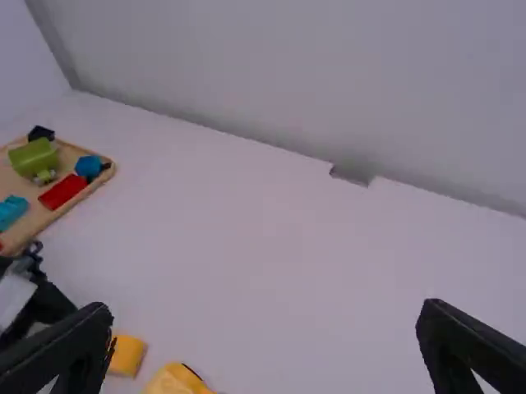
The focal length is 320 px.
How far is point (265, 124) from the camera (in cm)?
58.1
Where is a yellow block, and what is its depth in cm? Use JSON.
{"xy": [130, 349], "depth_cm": 31.3}
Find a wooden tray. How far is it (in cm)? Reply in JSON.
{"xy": [37, 217], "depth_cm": 48.1}
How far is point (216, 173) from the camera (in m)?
0.53
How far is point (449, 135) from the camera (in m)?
0.42
